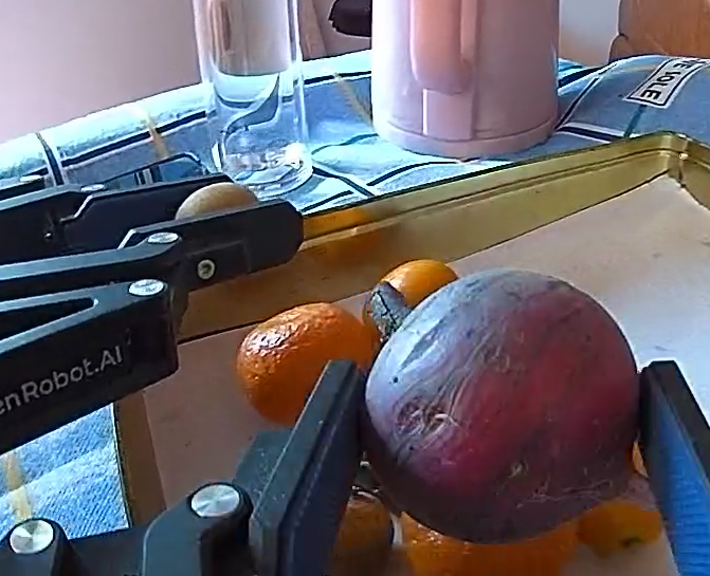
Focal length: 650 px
**Any idea how far the surface at <669, 243> is from the surface at <544, 497>?
1. 10.6 cm 2. 22.9 cm 3. 107.2 cm 4. 49.6 cm**
2

**Compute the norm of the vector from the surface at <41, 344> to the surface at <586, 404>.
1. 14.7 cm 2. 9.1 cm 3. 23.8 cm**
2

**So how far away from us is the surface at <153, 199> in this picture?
1. 9.3 cm 2. 18.7 cm**
2

**Relative to the camera, is the surface at <586, 404> farther off than the surface at <669, 243>?
1. Yes 2. No**
2

**Is the distance from the camera to the surface at <544, 497> smaller than the distance from the camera to the surface at <297, 333>?
1. Yes 2. No**
1

**What depth would a depth sensor at the camera report for the surface at <542, 8>?
1. 38.5 cm 2. 54.5 cm**
1

**Camera distance of the surface at <41, 344>?
1. 10.3 cm 2. 5.4 cm 3. 2.9 cm 4. 1.5 cm**
1

